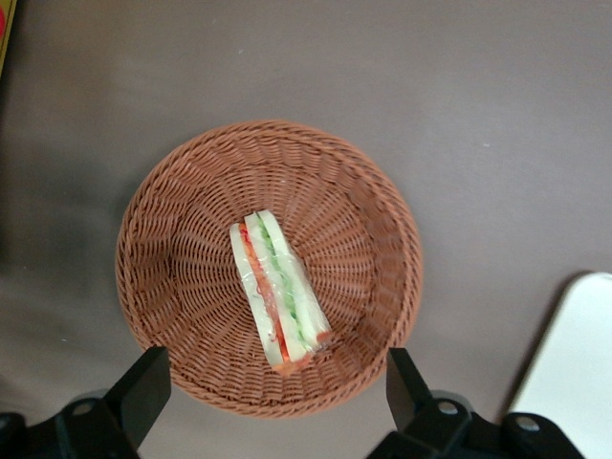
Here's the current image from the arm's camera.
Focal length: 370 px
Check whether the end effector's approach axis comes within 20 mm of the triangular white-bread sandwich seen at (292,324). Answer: No.
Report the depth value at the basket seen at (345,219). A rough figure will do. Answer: Depth: 381 mm.
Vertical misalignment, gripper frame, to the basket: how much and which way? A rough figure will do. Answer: Shift 31 mm up to line up.
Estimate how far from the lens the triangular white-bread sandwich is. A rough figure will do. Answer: Roughly 296 mm from the viewpoint.
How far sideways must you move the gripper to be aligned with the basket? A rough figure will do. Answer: 51 mm to the right to line up with the basket.
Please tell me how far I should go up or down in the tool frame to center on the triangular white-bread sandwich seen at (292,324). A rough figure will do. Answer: For the arm to point straight at the triangular white-bread sandwich seen at (292,324), its up/down shift in the gripper frame is 41 mm down.
